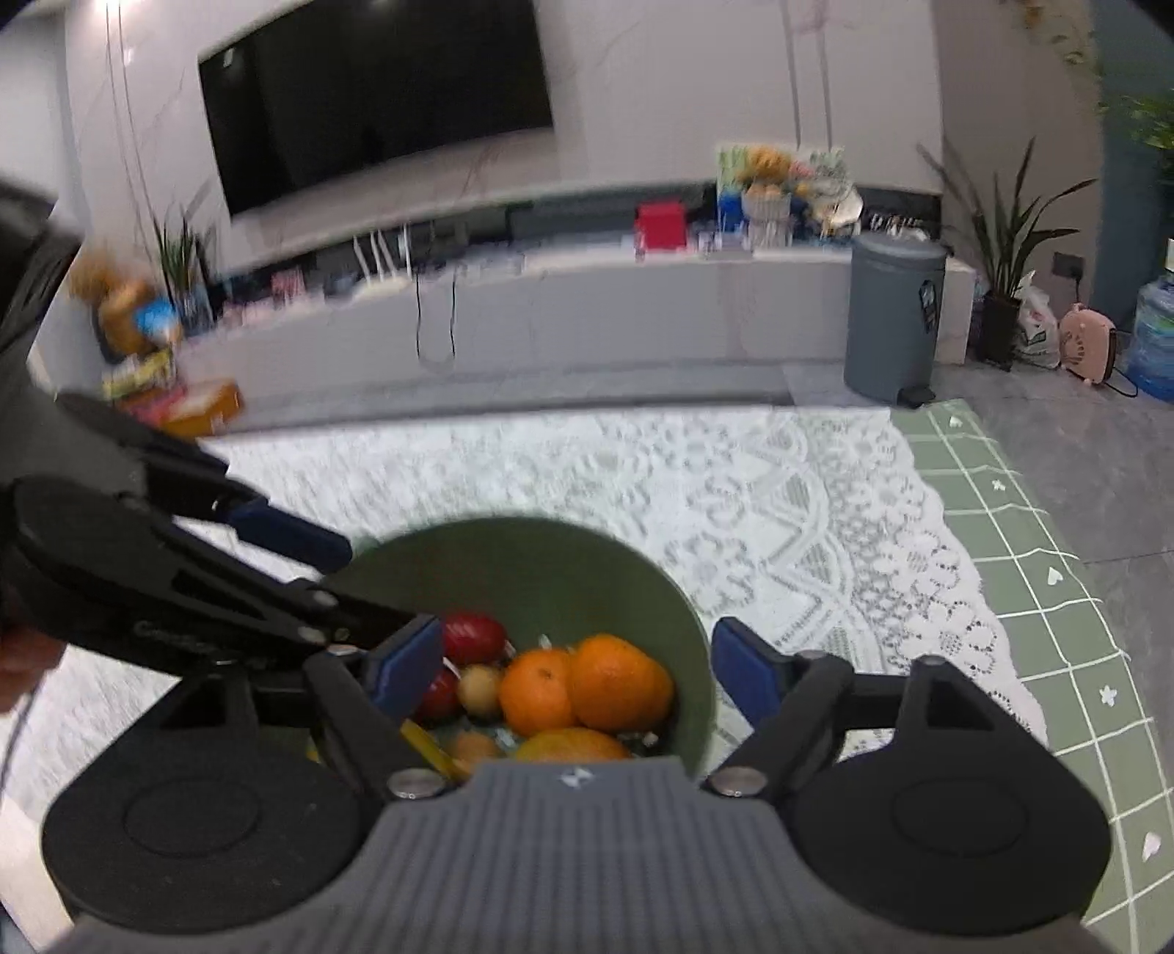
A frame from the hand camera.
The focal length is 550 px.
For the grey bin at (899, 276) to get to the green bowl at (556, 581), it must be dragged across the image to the left.
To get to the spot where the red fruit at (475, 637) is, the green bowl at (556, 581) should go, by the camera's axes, 4 centimetres left, 3 centimetres down and 0 centimetres back.
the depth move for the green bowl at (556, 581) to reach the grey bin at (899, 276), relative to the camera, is farther
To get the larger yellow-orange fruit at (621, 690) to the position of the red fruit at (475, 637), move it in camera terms 7 centimetres left, 0 centimetres up and 7 centimetres forward.
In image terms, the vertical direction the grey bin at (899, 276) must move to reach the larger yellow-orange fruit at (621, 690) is down.
